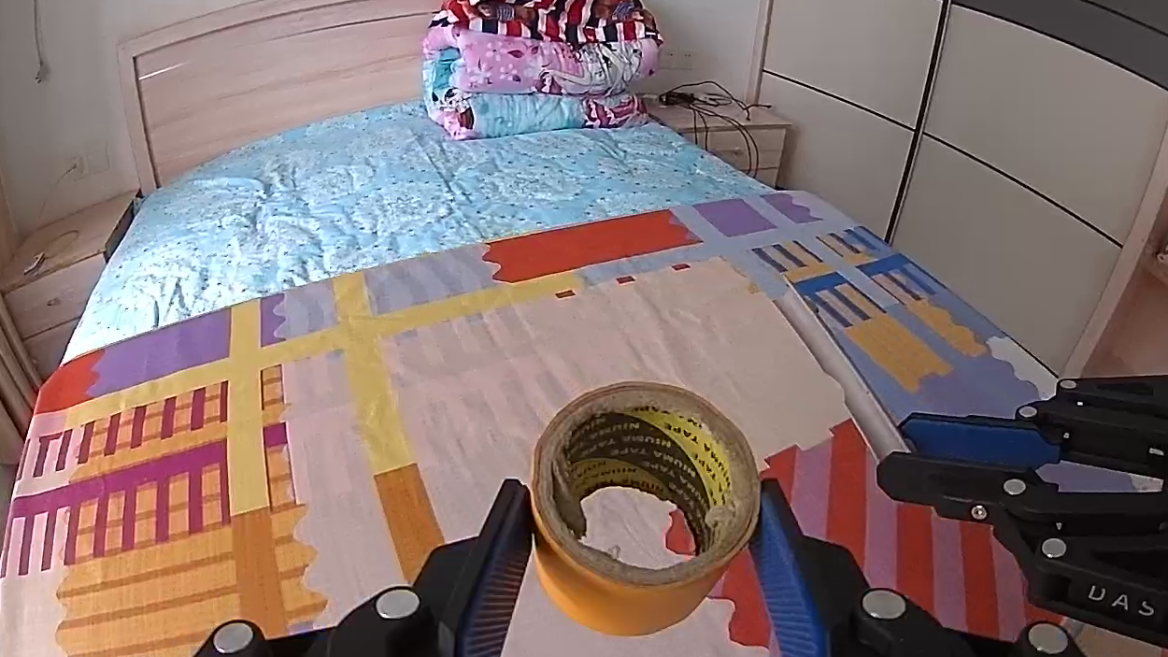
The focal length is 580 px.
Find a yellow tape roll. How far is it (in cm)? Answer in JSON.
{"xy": [658, 440], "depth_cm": 12.8}
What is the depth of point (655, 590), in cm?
9.7
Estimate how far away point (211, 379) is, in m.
0.31
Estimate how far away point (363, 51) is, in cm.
148.3
